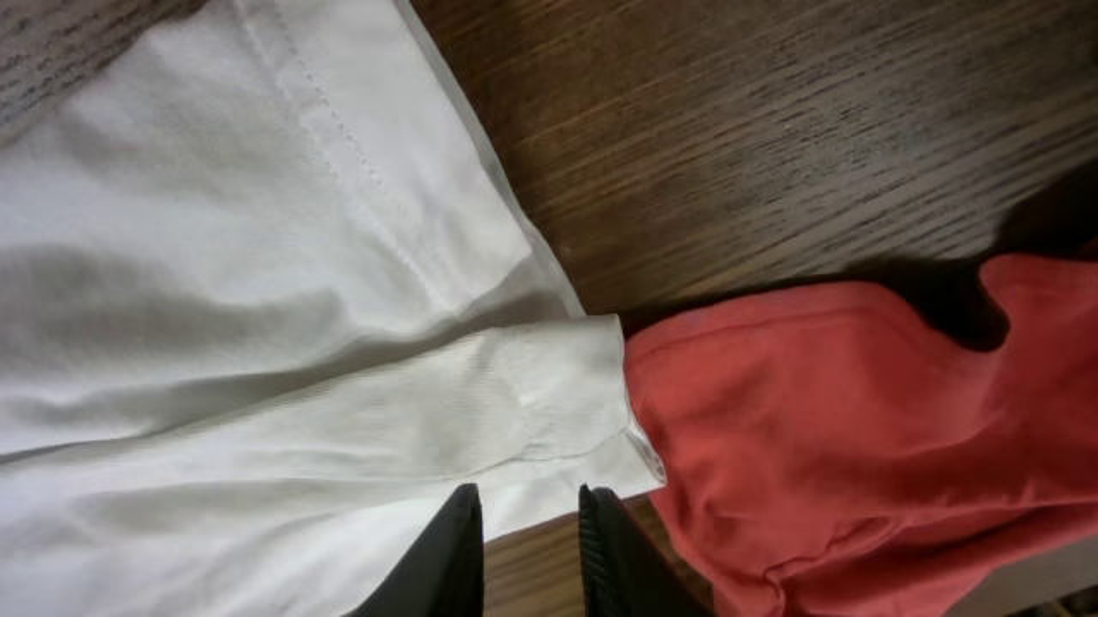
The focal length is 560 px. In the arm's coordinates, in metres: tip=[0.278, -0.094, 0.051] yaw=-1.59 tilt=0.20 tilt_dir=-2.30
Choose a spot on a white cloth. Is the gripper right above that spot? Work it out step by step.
White cloth: at (302, 345)
Where the gripper would land: (518, 372)
Error right in the picture ≈ -0.048 m
Error up in the picture ≈ 0.006 m
Picture right, in the arm's axes = (cos(yaw), sin(yaw)) = (cos(-1.59), sin(-1.59)) = (-0.019, -1.000)
Picture up, in the arm's axes = (-sin(yaw), cos(yaw)) = (1.000, -0.019)
Move = error right × picture right + error up × picture up = -0.048 × (-0.019, -1.000) + 0.006 × (1.000, -0.019) = (0.007, 0.048) m
New position = tip + move = (0.278, -0.094) + (0.007, 0.048) = (0.285, -0.046) m
Length of the move = √(0.007² + 0.048²) = 0.049 m
Lined up (within 0.02 m)? 0.049 ≥ 0.02, so no
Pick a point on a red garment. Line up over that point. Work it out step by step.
Red garment: at (879, 453)
Where the gripper would land: (518, 372)
Error right in the picture ≈ 0.123 m
Error up in the picture ≈ -0.061 m
Picture right, in the arm's axes = (cos(yaw), sin(yaw)) = (cos(-1.59), sin(-1.59)) = (-0.019, -1.000)
Picture up, in the arm's axes = (-sin(yaw), cos(yaw)) = (1.000, -0.019)
Move = error right × picture right + error up × picture up = 0.123 × (-0.019, -1.000) + (-0.061) × (1.000, -0.019) = (-0.063, -0.122) m
New position = tip + move = (0.278, -0.094) + (-0.063, -0.122) = (0.215, -0.216) m
Length of the move = √((-0.063)² + (-0.122)²) = 0.137 m
Lined up already (within 0.02 m)? 0.137 ≥ 0.02, so no
